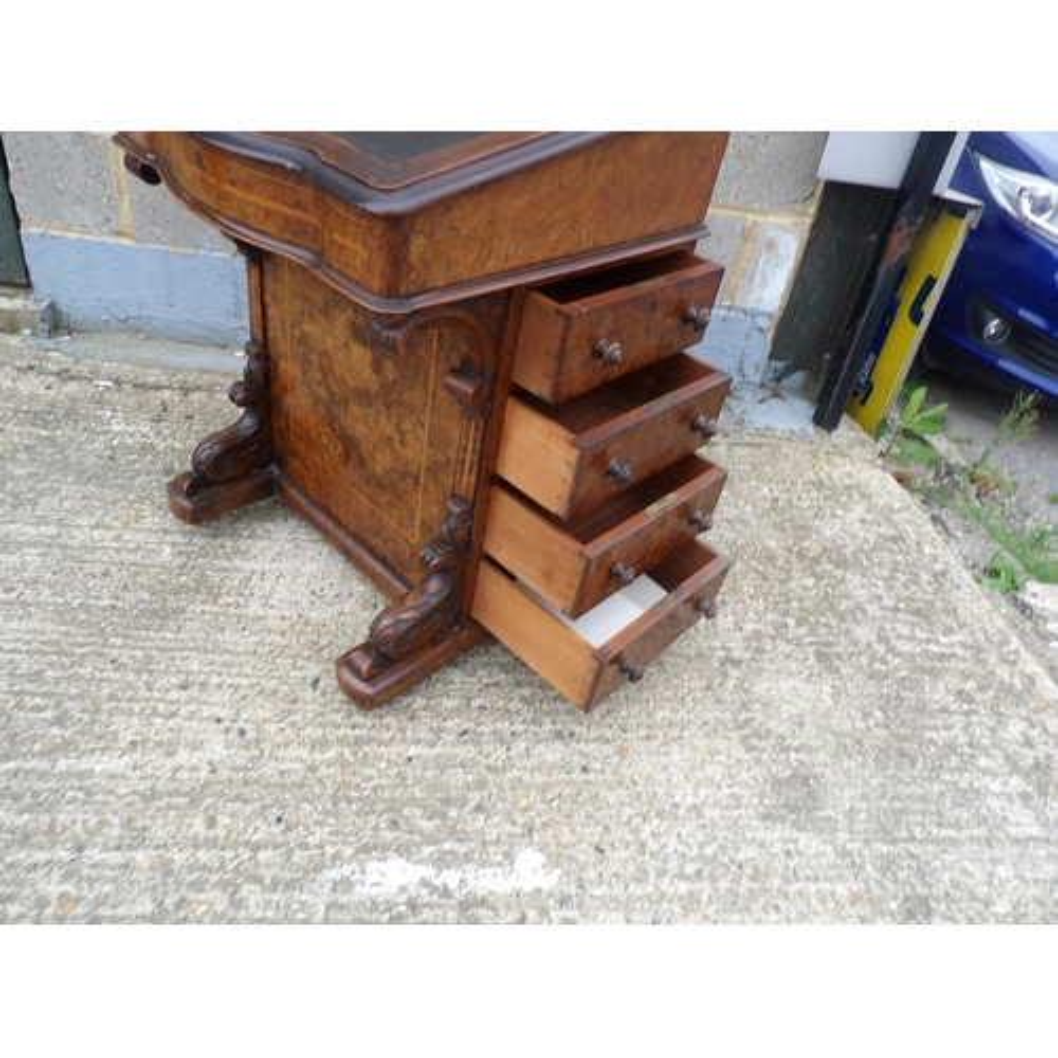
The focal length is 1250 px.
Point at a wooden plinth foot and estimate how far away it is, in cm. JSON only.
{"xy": [403, 669], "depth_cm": 156.8}
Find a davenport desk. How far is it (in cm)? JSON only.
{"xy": [472, 381], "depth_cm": 136.5}
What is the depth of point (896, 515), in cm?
209.6
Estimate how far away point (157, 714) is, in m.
1.524
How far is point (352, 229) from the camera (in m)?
1.154
